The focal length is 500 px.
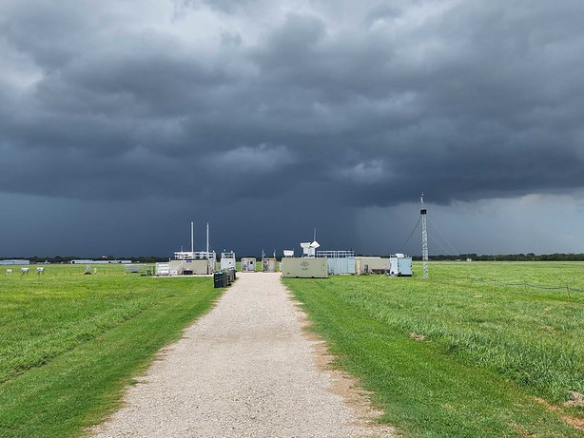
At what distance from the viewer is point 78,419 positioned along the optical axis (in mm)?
7907

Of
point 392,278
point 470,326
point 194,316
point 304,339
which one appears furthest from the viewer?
point 392,278

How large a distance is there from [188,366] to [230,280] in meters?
35.6

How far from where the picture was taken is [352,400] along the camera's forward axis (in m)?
8.72

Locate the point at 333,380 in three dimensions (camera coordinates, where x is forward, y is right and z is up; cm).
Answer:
(1024, 86, -336)

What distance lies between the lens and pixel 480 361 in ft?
39.5

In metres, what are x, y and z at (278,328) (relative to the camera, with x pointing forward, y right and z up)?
(18.03, -0.49, -3.98)

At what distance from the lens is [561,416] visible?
7.85 meters

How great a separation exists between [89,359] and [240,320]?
7.81 m

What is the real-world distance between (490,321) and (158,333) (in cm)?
1338

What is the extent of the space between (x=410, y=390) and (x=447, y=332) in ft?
24.5

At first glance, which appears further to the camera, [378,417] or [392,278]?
[392,278]

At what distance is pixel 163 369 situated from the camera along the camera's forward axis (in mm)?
11625

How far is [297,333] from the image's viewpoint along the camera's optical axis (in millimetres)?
16686

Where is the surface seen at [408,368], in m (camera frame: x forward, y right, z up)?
(11.23, 2.65, -3.41)

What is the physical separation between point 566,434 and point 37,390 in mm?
9522

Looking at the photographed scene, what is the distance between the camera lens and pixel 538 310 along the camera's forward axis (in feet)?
83.3

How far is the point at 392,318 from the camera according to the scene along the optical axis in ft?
64.8

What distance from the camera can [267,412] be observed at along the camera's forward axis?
8029 millimetres

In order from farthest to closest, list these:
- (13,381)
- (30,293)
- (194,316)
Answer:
(30,293)
(194,316)
(13,381)

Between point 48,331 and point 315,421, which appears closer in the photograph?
point 315,421

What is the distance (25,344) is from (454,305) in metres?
20.6

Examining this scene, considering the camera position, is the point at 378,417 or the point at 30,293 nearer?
the point at 378,417
